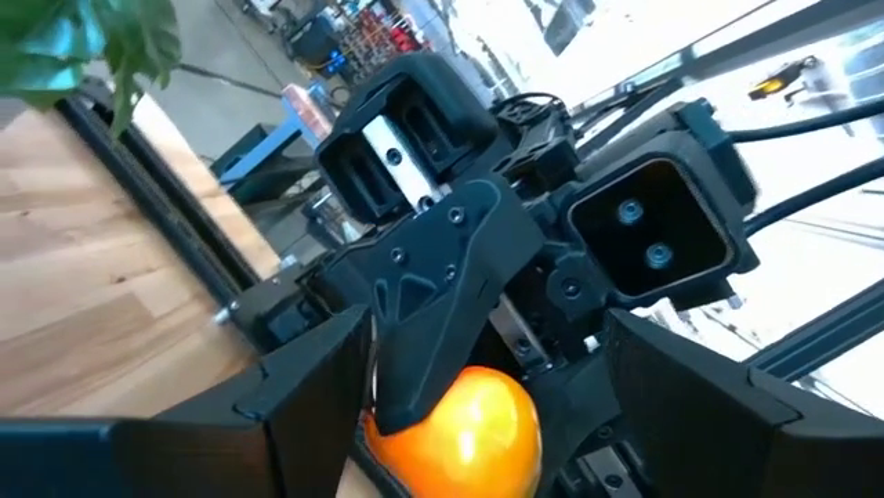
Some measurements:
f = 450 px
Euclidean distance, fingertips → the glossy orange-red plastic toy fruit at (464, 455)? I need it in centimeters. 3.2
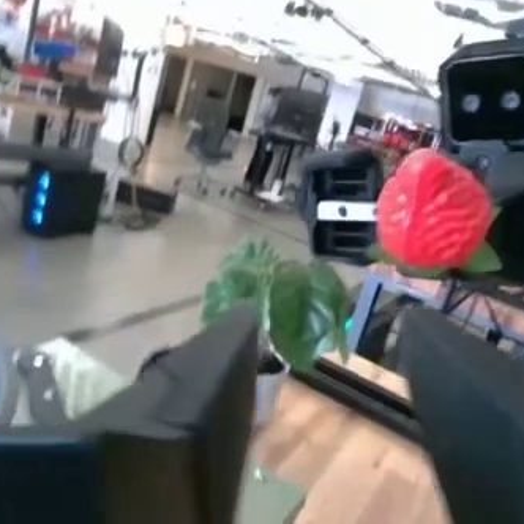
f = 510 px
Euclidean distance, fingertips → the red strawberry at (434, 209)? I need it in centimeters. 5.4
